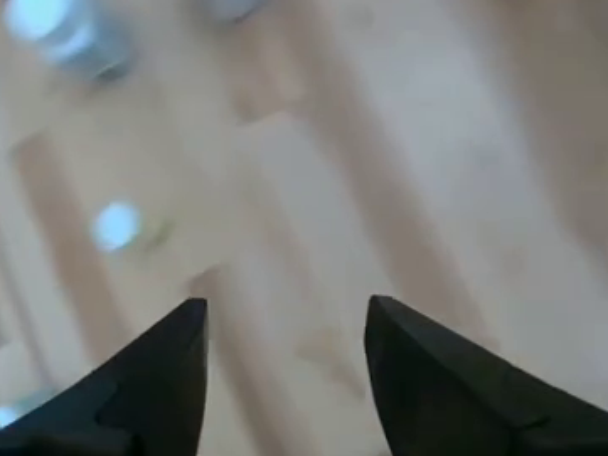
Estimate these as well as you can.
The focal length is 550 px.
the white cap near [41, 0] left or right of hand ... Left
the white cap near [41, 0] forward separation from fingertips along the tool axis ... 25.8 cm
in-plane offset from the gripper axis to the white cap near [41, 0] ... Left: 12.8 cm, then up: 7.0 cm
